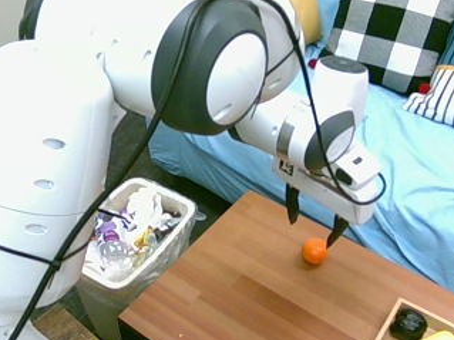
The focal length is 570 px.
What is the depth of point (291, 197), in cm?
103.4
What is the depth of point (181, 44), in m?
0.399
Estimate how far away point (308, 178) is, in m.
0.964
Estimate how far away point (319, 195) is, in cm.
96.1
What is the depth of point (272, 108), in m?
0.796
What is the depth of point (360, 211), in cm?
89.8
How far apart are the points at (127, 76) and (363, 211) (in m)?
0.569
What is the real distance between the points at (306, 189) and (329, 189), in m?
0.053
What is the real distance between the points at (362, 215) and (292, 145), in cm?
20.2
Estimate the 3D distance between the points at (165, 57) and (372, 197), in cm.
58.1
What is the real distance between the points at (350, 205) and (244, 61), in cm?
54.7
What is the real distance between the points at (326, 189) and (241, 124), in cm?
21.1
